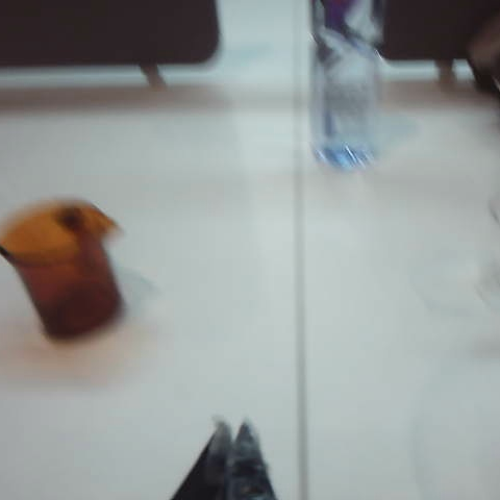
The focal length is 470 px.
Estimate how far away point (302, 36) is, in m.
0.844
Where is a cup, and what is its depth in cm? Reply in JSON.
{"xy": [60, 267], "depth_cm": 25.6}
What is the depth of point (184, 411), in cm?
24.6
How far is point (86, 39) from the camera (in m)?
0.624
